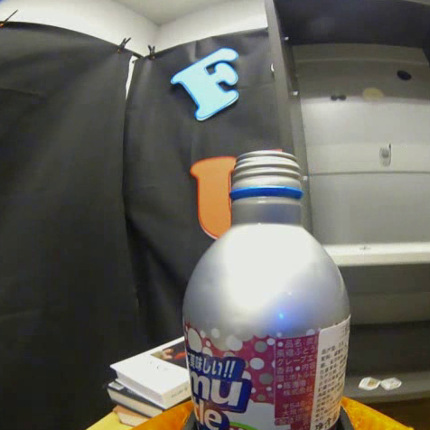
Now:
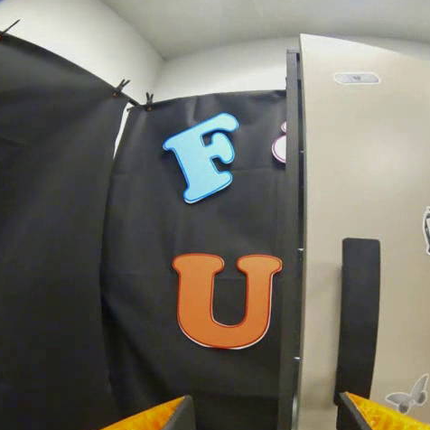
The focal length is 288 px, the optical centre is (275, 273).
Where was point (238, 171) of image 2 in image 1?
[243, 89]
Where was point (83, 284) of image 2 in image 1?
[107, 202]
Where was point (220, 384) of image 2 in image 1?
hidden
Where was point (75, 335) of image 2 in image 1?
[101, 249]
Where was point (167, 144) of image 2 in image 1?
[174, 78]
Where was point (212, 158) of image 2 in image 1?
[218, 83]
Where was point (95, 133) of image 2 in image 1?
[106, 81]
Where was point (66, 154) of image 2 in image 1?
[82, 98]
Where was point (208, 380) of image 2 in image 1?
hidden
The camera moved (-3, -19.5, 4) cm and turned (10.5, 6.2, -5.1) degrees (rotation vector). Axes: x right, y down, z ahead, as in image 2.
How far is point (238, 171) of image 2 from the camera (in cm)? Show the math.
Match in image 1: (243, 89)
Lens distortion: too large to triangulate
Estimated depth ≈ 83.8 cm
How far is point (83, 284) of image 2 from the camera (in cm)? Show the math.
Match in image 1: (107, 202)
Lens distortion: too large to triangulate
Estimated depth ≈ 69.2 cm
